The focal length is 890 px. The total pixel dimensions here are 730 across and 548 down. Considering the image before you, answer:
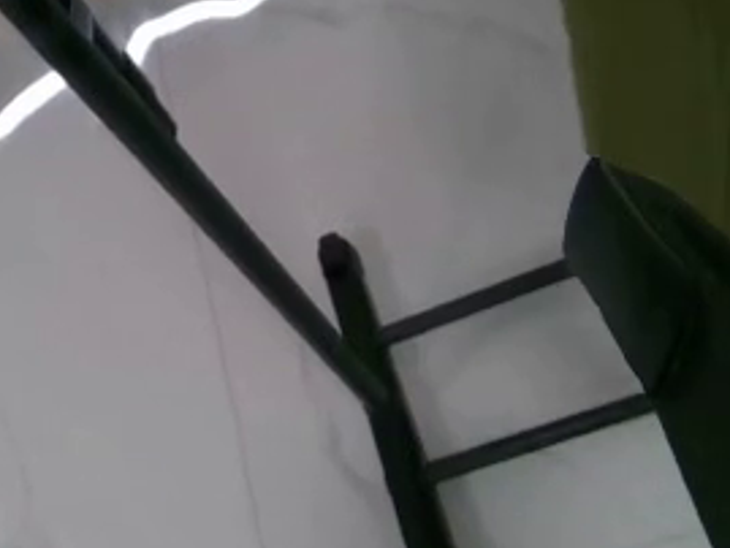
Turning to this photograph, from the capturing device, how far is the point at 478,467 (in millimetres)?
837

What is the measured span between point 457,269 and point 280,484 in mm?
275

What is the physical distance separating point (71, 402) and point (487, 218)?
0.50m

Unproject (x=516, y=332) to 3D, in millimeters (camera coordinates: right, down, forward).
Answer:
(135, 53, 885)

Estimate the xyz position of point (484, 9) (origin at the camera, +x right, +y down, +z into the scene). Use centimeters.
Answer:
(13.6, -31.2, 107.6)

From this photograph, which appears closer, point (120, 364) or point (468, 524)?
point (468, 524)

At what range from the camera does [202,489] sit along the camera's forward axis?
896 millimetres

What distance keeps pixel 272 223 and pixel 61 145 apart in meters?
0.38

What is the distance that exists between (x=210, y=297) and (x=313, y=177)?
0.18 m

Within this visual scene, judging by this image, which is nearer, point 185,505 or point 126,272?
point 185,505

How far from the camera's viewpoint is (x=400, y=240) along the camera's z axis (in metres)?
0.96

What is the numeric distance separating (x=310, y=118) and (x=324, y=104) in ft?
0.08

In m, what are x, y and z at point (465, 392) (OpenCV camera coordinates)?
(0.087, 0.108, 0.872)

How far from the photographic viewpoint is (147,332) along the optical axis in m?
1.00

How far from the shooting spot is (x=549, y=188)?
943 mm

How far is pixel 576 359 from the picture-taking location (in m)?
0.86

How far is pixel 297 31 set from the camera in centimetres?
115.7

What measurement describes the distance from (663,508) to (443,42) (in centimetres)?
55.5

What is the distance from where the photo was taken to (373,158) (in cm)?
102.2

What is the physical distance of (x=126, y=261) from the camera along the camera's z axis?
1.06m
